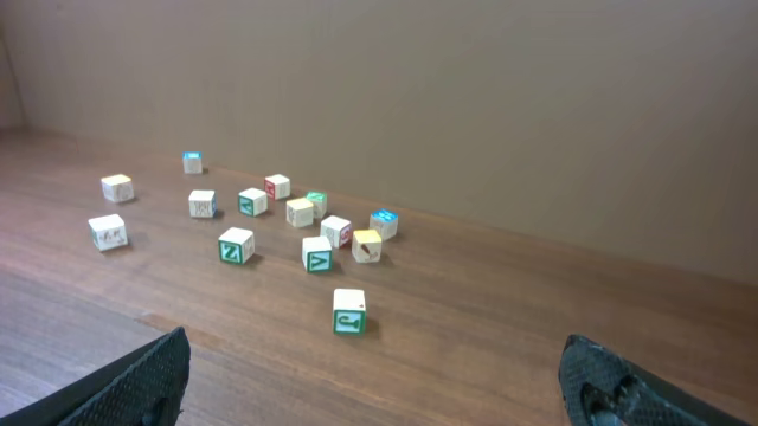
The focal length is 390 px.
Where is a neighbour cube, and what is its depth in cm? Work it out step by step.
Pixel: (316, 247)
Edges: (317, 237), (317, 271)
Size in the image = 271 - 237 = 34 px
True size ≈ 4.0 cm
Distance from the camera = focal length · true size / size in the image = 390 · 4.0 / 34 = 45.9 cm
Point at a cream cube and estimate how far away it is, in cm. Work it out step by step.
Pixel: (107, 226)
Edges: (105, 217), (111, 247)
Size in the image = √((111 - 105)² + (247 - 217)²) = 31 px
True size ≈ 3.6 cm
Distance from the camera = focal length · true size / size in the image = 390 · 3.6 / 31 = 45.3 cm
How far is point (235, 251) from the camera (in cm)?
44.5
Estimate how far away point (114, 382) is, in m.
0.07
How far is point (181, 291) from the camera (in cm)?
39.5
